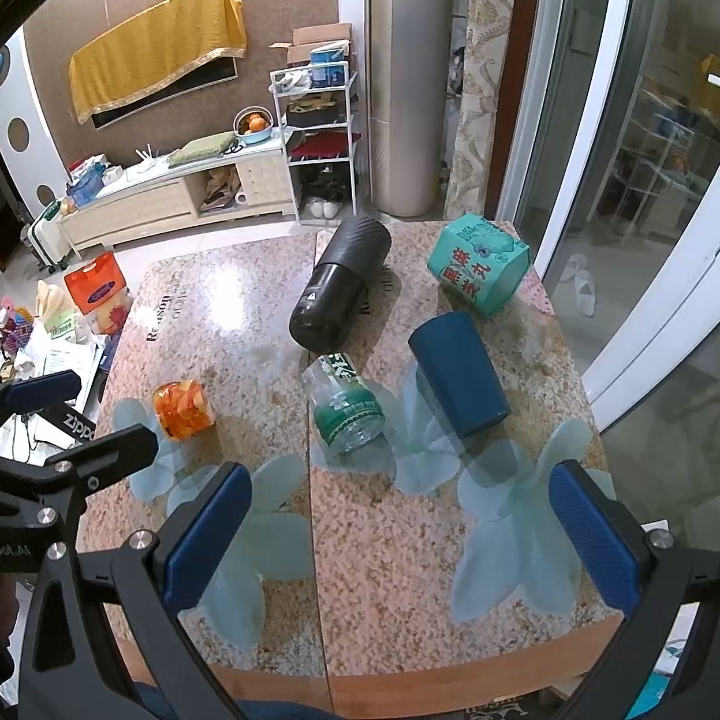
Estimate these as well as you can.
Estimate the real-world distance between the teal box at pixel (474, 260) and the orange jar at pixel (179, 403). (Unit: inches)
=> 14.1 inches.
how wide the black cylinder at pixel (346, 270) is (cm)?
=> 6.7 centimetres.
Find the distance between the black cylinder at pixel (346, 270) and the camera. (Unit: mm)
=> 390 millimetres.
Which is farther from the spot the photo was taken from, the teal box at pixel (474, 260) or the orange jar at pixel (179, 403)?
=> The teal box.
